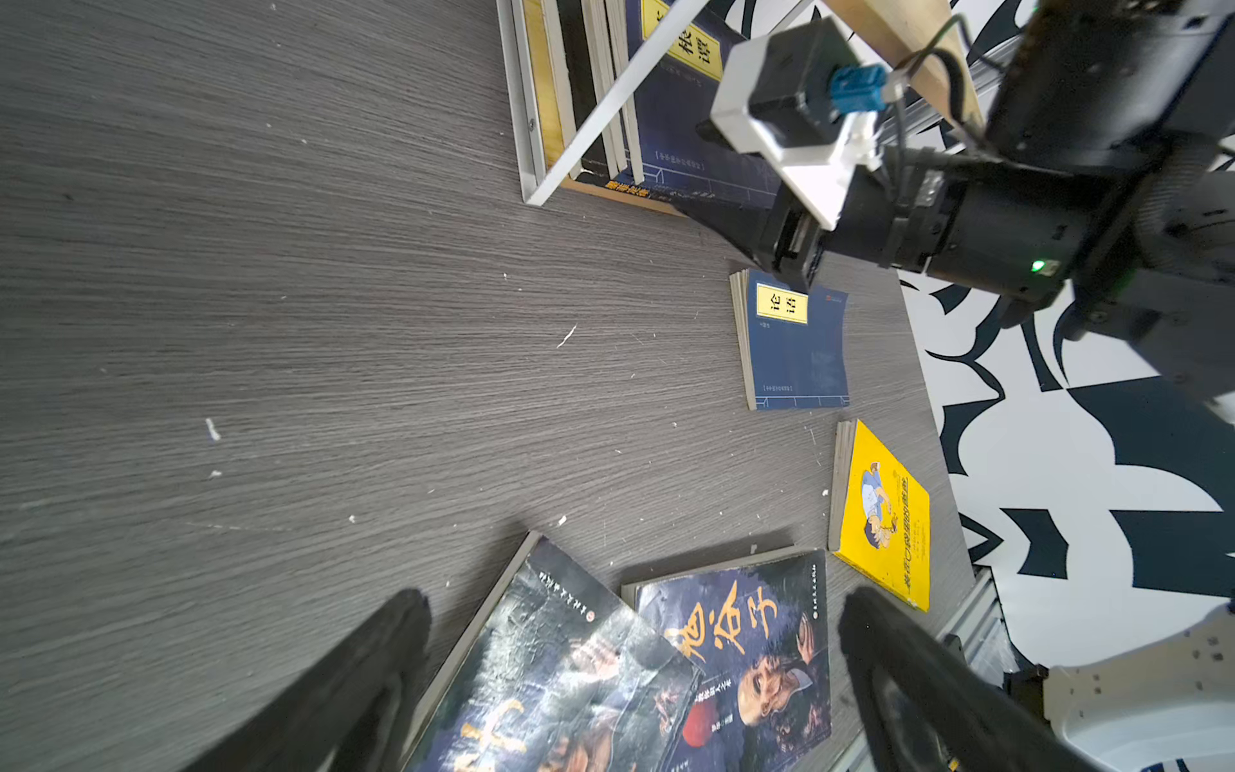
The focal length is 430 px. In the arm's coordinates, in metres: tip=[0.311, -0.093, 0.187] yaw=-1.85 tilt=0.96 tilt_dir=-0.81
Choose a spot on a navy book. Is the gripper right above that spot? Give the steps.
Navy book: at (791, 325)
Going straight down, the gripper lands at: (433, 564)
Gap right in the picture ~ 0.333 m
Gap up in the picture ~ 0.207 m
Picture right, in the arm's axes = (cos(yaw), sin(yaw)) = (cos(-1.85), sin(-1.85)) = (-0.276, -0.961)
Picture up, in the arm's axes = (-sin(yaw), cos(yaw)) = (0.961, -0.276)
Move = gap right * picture right + gap up * picture up = 0.333 * (-0.276, -0.961) + 0.207 * (0.961, -0.276) = (0.107, -0.377) m
New position = tip + move = (0.311, -0.093) + (0.107, -0.377) = (0.418, -0.470) m
Length of the move = sqrt(0.107**2 + (-0.377)**2) = 0.392 m
Lined up (within 0.02 m)? 0.392 >= 0.02, so no
